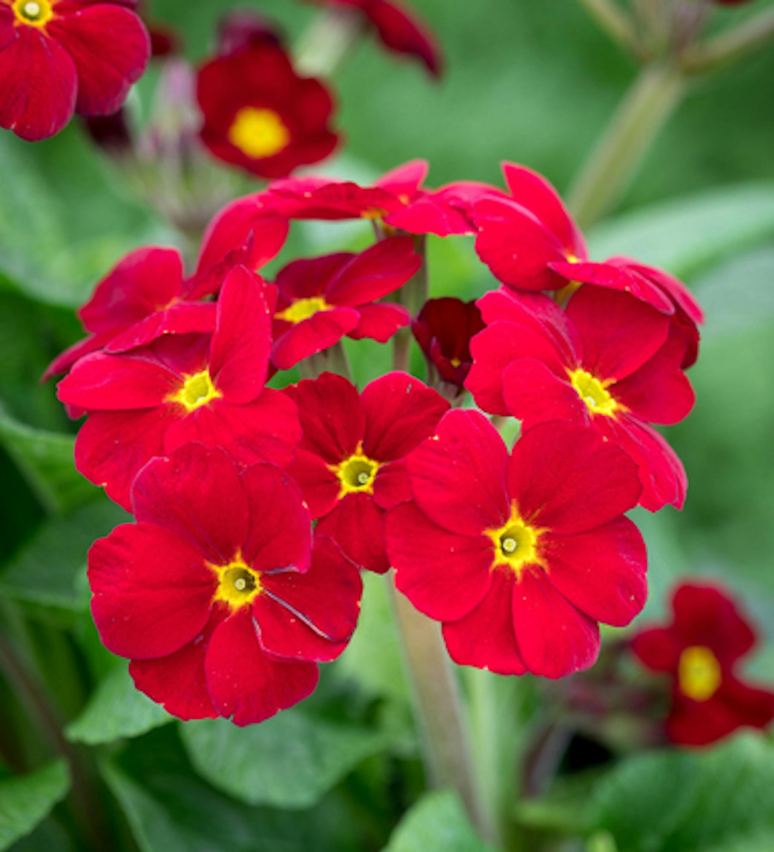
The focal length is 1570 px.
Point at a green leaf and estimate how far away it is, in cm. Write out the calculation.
Position in the image: (278, 755)
Endpoints: (190, 757), (384, 744)
Span in the image = √((384 - 190)² + (757 - 744)²) = 194 px
Physical span ≈ 2.9 cm
Depth = focal length × physical span / span in the image = 1570 × 2.9 / 194 = 23.5 cm
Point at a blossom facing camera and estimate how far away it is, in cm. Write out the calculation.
Position in the image: (221, 589)
Endpoints: (145, 467), (290, 704)
Span in the image = √((290 - 145)² + (704 - 467)²) = 278 px
Physical span ≈ 3.0 cm
Depth = focal length × physical span / span in the image = 1570 × 3.0 / 278 = 16.9 cm
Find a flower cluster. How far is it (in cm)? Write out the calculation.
Position in the image: (376, 447)
Endpoints: (116, 498), (694, 355)
Span in the image = √((694 - 116)² + (498 - 355)²) = 595 px
Physical span ≈ 6.5 cm
Depth = focal length × physical span / span in the image = 1570 × 6.5 / 595 = 17.2 cm
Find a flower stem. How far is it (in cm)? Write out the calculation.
Position in the image: (438, 709)
Endpoints: (392, 576), (484, 836)
Span in the image = √((484 - 392)² + (836 - 576)²) = 276 px
Physical span ≈ 3.8 cm
Depth = focal length × physical span / span in the image = 1570 × 3.8 / 276 = 21.6 cm
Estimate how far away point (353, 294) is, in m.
0.183
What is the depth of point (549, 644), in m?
0.167
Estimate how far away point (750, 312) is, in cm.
30.7
